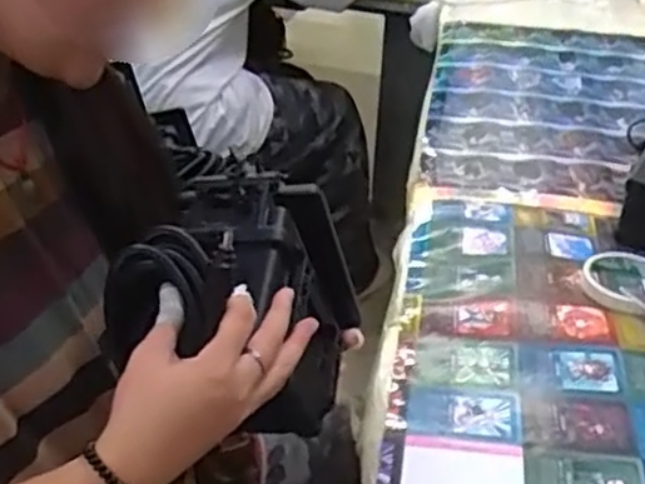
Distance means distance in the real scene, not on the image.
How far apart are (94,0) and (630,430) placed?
492 millimetres

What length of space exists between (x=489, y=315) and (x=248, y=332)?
1.094 ft

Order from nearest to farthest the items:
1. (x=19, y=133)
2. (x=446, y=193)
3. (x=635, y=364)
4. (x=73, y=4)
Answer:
(x=73, y=4) < (x=19, y=133) < (x=635, y=364) < (x=446, y=193)

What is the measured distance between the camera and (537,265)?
0.832 metres

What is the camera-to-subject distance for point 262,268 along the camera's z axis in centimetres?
57.7

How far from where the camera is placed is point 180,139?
1240mm

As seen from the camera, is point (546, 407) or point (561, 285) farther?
point (561, 285)

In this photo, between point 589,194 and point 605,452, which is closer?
point 605,452

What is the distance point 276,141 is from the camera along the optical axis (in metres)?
1.603

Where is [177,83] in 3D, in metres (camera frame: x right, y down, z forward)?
(-0.239, -0.263, 1.439)

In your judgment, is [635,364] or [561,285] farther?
[561,285]

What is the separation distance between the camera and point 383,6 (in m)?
1.637

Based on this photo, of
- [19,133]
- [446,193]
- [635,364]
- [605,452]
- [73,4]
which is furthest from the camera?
[446,193]

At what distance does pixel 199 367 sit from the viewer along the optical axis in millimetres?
492

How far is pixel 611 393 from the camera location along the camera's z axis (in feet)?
2.249

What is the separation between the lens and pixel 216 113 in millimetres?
1479

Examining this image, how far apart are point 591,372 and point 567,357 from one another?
0.025 metres

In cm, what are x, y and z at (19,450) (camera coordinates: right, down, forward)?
(-19.5, 13.5, 55.2)

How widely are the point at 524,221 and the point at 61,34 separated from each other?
0.558 m

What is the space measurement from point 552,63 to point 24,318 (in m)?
0.930

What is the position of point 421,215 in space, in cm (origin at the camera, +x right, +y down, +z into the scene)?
(10.9, -2.9, 93.1)

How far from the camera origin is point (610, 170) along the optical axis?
3.295 feet

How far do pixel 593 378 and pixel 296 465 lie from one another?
1.034 ft
